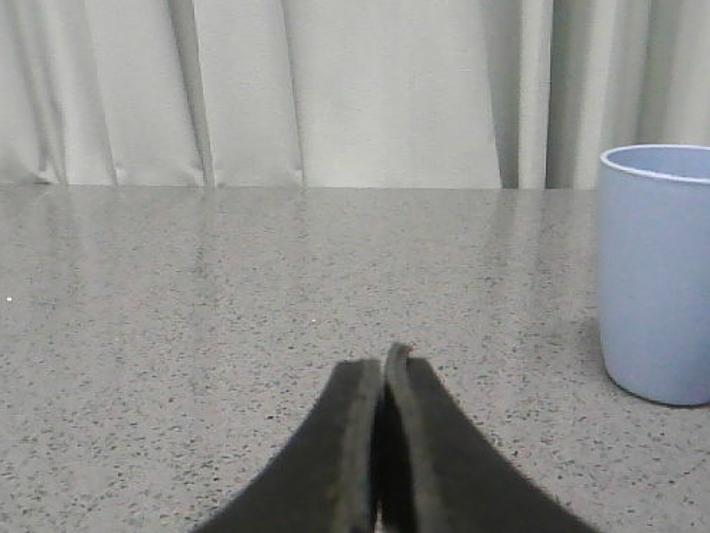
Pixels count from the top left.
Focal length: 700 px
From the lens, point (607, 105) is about 67 cm away.
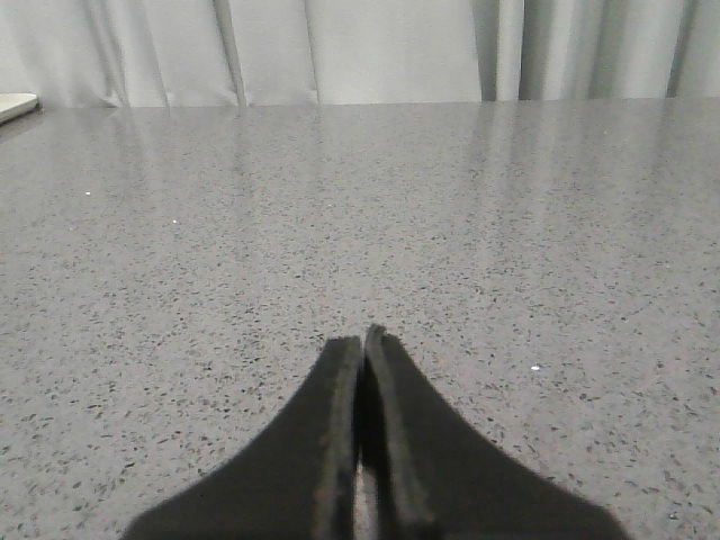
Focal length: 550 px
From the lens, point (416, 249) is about 32 cm away.
